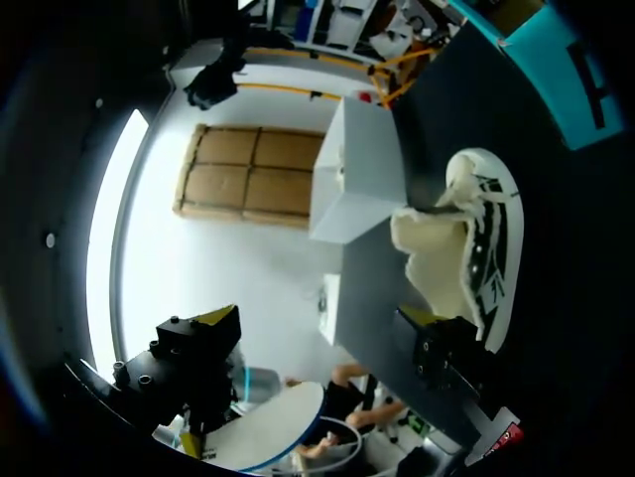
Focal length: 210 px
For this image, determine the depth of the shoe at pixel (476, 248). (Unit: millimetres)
140 mm from the camera.
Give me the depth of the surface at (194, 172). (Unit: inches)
Roughly 56.4 in.
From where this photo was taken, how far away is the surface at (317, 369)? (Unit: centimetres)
Its depth is about 147.3 cm.
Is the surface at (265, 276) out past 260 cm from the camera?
No.
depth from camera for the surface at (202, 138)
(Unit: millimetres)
Depth: 1487 mm.
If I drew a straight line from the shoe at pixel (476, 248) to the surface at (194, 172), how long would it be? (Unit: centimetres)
Roughly 178.0 cm.
